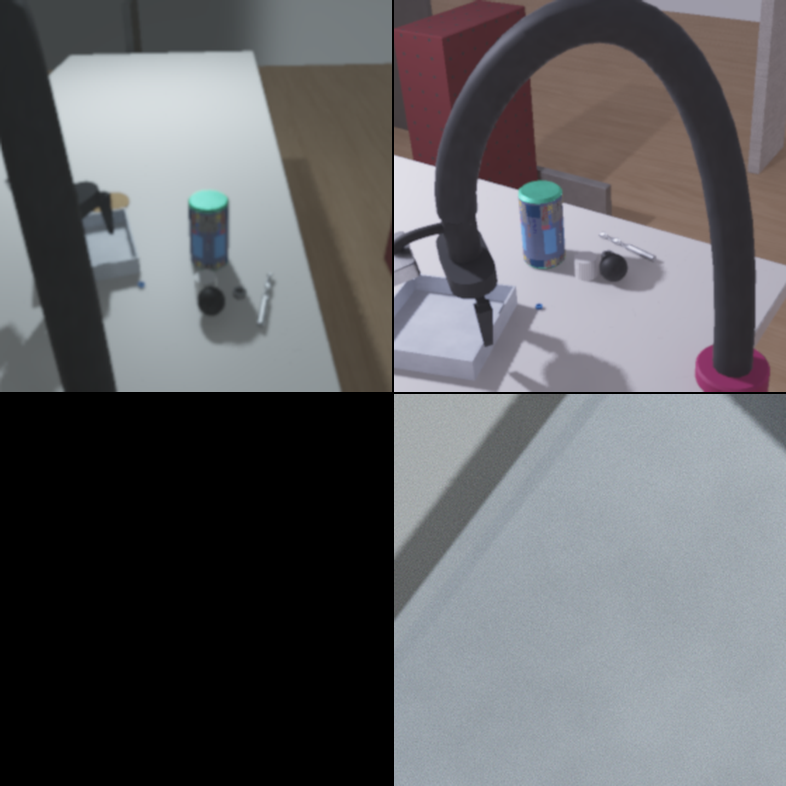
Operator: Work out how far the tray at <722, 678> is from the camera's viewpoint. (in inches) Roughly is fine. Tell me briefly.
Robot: Maybe 6 inches.
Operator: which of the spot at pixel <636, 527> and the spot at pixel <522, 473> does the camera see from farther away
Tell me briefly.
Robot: The spot at pixel <636, 527> lies farther out.
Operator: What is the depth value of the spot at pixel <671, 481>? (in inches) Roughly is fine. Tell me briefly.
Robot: Depth: 6 inches.
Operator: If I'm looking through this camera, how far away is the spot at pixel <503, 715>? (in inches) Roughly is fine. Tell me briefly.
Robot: 6 inches from the camera.
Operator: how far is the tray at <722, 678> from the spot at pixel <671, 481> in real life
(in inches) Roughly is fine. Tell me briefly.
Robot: It comes to 2 inches.
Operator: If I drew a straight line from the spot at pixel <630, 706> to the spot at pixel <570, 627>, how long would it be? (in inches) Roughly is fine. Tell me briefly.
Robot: About 1 inch apart.
